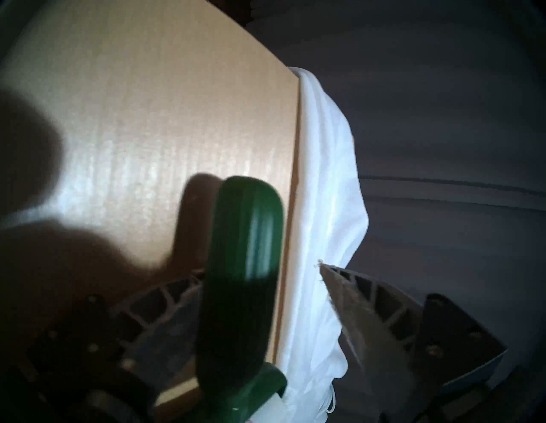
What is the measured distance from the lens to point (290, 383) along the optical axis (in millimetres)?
189

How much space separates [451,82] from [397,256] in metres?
0.74

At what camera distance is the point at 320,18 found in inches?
33.67

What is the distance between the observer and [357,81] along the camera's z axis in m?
0.83

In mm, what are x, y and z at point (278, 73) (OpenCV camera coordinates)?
(6, -96, 138)

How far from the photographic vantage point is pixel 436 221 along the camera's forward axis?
0.75 meters

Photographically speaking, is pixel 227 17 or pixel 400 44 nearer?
pixel 227 17

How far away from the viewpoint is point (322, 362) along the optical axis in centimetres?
27.7

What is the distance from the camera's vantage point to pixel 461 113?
63.6cm

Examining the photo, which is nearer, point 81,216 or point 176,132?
point 81,216

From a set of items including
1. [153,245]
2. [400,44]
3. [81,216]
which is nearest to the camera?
[81,216]

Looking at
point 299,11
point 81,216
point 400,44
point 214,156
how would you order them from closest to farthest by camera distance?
1. point 81,216
2. point 214,156
3. point 400,44
4. point 299,11

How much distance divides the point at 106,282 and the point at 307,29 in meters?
1.26

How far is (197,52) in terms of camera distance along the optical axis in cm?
8.5

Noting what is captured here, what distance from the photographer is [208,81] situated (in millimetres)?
92

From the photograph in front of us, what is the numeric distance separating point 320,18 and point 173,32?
3.920ft

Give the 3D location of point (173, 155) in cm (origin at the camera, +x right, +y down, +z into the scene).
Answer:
(-4.0, -2.3, 8.4)

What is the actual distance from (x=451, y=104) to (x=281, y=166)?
3.032 ft

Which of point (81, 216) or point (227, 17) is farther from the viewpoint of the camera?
point (227, 17)

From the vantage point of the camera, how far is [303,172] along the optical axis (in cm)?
16.8

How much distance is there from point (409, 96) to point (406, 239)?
58.0 cm

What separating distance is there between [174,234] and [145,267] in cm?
1.8

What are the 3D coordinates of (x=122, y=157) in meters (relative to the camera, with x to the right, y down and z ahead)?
(-0.052, -0.019, 0.067)
